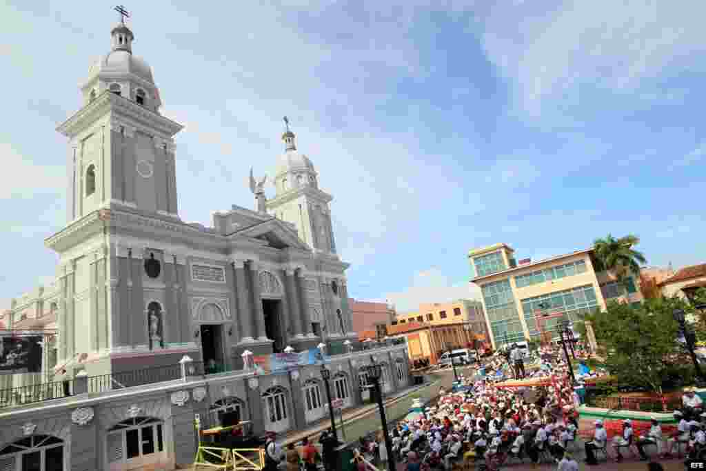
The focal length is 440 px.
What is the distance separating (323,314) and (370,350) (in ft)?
16.7

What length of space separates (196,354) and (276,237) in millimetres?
11725

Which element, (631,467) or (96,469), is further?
(96,469)

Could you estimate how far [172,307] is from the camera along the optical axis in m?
24.8

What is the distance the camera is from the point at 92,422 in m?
16.9

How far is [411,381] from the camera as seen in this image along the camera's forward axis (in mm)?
42406

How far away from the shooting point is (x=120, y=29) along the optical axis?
96.6 ft

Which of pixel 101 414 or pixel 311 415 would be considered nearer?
pixel 101 414

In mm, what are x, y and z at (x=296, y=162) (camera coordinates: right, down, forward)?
(-5658, -7270, 43500)

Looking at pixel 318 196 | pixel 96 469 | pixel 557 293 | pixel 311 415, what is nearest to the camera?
pixel 96 469

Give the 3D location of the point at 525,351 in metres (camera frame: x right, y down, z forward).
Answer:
(17.64, 11.88, 44.84)

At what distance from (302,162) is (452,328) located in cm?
4003

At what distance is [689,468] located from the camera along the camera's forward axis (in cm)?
991

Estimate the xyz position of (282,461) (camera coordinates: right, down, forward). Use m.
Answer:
(-2.40, 7.68, 14.86)

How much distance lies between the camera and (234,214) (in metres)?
31.7

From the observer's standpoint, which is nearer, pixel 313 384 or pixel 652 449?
pixel 652 449

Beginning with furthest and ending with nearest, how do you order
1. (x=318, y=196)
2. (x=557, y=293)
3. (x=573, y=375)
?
(x=557, y=293) > (x=318, y=196) > (x=573, y=375)

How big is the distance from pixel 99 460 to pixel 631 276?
2104 inches

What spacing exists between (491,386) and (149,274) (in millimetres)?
21484

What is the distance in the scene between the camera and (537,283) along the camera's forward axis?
53.8 metres

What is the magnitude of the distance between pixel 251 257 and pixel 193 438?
13597 mm

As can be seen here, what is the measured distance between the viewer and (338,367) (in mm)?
31469

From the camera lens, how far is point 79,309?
23.4m
